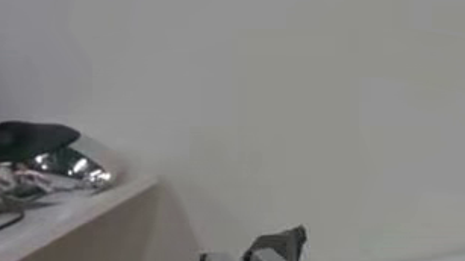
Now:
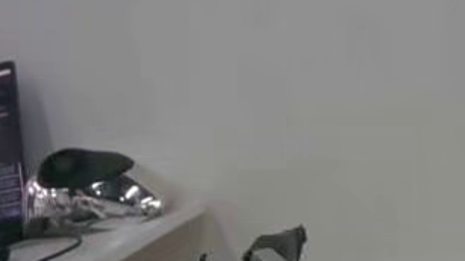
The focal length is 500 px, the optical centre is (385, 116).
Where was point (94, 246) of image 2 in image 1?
[38, 220]
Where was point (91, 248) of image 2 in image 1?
[34, 221]
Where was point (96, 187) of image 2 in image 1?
[40, 160]
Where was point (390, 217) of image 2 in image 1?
[347, 184]
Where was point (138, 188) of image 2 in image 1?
[86, 161]
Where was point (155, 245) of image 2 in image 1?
[107, 218]
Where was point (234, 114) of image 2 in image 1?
[185, 83]
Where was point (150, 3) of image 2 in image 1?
out of view
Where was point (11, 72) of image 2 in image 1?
out of view
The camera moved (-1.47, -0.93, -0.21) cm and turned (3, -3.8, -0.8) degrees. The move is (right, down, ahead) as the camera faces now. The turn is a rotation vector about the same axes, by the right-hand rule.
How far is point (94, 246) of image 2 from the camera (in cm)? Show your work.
In image 1: (38, 220)
Lens distortion: too large to triangulate
Estimated depth ≈ 54.0 cm
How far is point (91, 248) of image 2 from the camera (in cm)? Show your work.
In image 1: (34, 221)
Lens distortion: small
With the camera's turn undone = (34, 221) rotated by (-3, 3.8, 0.8) degrees = (76, 239)
Disparity in x = 76 − 91 = -15 px
Pixels from centre = 76 − 385 = -309 px
Depth = (focal length × move right − pixels from centre × move ahead) ÷ disparity = (500 × (-1.47) − (-309) × (-0.21)) ÷ (-15) = (-735 − 64.89) ÷ (-15) = -799.89 ÷ (-15) = 53.3 cm
